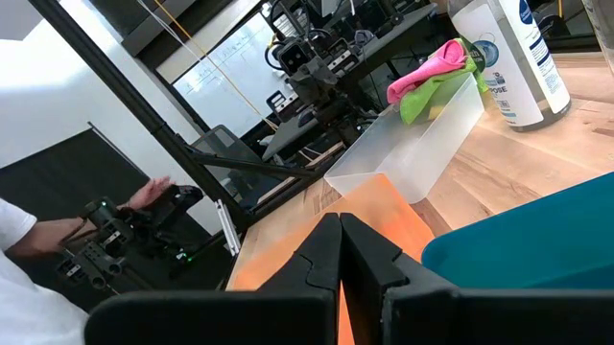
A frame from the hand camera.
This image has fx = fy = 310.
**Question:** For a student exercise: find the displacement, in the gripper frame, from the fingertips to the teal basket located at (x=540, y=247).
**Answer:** 6.5 inches right, 3.2 inches down, 4.2 inches forward

